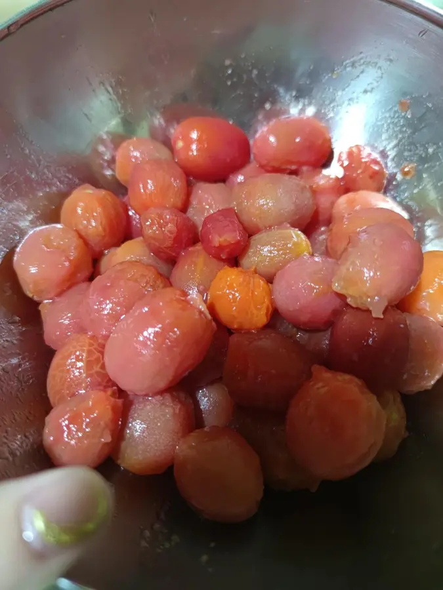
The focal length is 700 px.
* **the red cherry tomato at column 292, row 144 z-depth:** 0.22 m.
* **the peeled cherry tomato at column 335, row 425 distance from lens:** 0.18 m.
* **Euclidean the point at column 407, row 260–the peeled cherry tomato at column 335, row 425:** 0.05 m.
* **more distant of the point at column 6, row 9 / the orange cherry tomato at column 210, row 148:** The point at column 6, row 9.
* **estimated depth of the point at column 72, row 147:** 0.23 m.
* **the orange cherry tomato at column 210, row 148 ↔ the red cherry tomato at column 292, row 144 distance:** 0.03 m.
